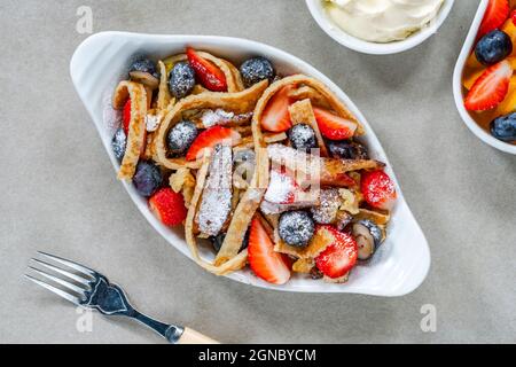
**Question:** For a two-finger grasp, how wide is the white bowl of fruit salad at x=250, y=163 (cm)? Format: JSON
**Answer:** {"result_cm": 13.1}

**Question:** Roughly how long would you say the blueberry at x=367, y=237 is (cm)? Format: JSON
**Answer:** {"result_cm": 2.3}

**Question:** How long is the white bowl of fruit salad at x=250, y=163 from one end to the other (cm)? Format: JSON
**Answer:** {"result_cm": 24.1}

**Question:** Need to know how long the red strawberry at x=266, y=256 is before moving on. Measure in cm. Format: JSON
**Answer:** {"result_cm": 4.0}

